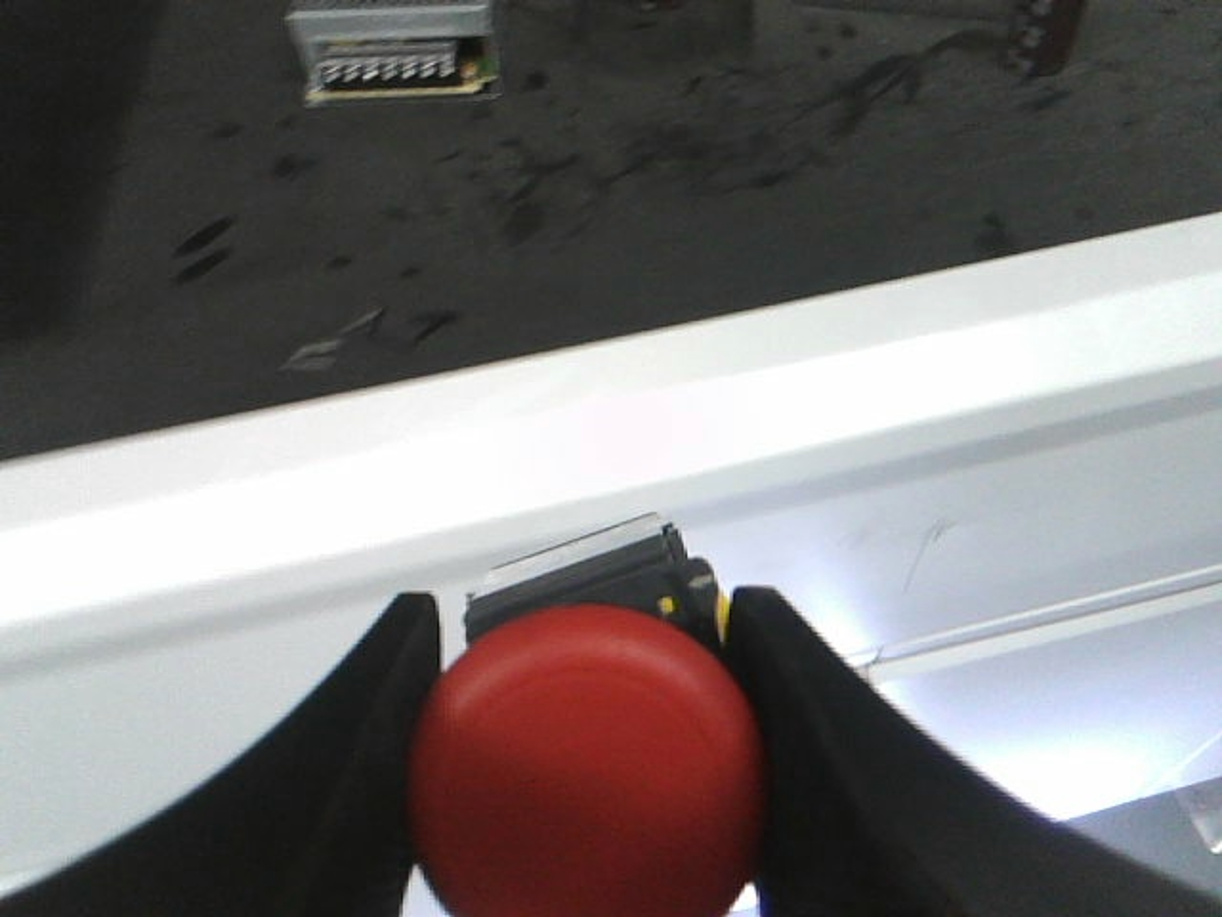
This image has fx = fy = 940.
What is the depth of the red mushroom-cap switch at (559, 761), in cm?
9.4
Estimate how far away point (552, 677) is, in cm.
9.5
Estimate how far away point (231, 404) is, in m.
0.353
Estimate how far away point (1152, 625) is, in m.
0.531
